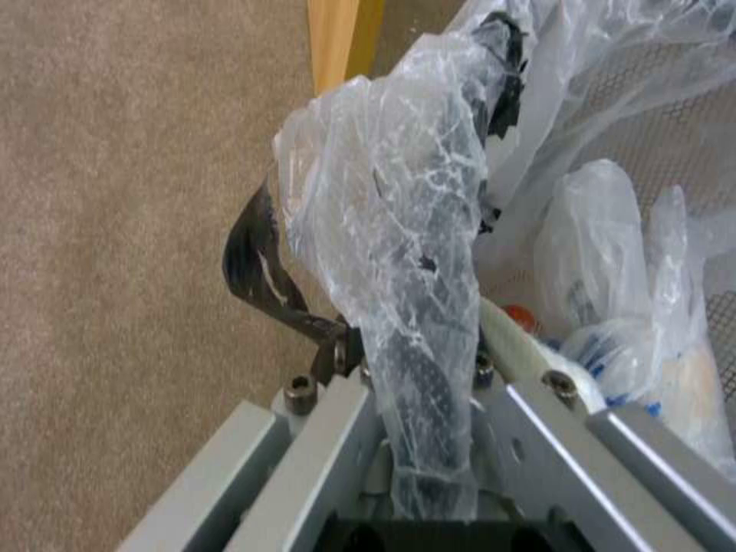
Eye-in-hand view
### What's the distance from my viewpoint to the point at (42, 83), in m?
Around 0.479 meters.

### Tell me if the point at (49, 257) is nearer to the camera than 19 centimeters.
No.

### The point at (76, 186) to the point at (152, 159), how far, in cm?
8.6 centimeters

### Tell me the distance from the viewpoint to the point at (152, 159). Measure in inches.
18.8 inches or so.

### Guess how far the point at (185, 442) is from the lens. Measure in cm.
It's about 38.7 centimeters away.

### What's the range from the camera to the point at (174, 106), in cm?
Approximately 51.0 centimeters.

